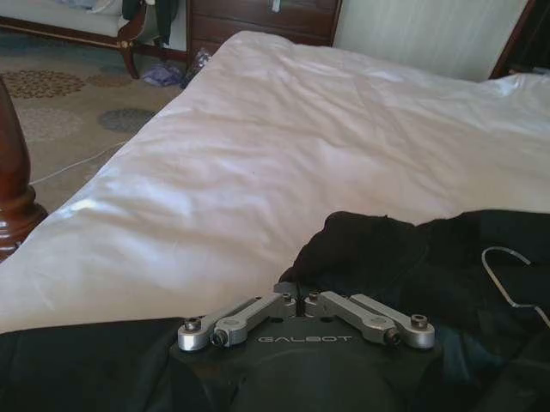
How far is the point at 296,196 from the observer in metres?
0.452

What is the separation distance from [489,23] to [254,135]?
132.53 inches

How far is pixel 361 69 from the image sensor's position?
116.9cm

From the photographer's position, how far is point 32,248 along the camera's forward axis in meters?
0.314

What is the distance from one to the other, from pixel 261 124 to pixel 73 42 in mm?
2628

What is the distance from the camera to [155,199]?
1.295 feet

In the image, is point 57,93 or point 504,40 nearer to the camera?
point 57,93

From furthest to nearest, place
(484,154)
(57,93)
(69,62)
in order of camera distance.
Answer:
1. (69,62)
2. (57,93)
3. (484,154)

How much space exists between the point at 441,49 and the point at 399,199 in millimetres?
3229

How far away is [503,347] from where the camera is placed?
0.275 metres

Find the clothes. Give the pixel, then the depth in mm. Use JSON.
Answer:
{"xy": [447, 257], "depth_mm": 386}

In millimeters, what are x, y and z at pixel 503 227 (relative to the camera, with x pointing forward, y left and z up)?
(375, -252, -19)

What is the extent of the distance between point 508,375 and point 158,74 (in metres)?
2.802

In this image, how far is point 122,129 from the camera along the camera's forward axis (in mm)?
1879

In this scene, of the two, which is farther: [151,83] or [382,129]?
[151,83]

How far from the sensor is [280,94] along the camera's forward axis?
2.583 ft

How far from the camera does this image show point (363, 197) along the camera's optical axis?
1.564 feet

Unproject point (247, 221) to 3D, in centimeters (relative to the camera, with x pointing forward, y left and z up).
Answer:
(39.6, 3.4, -1.4)
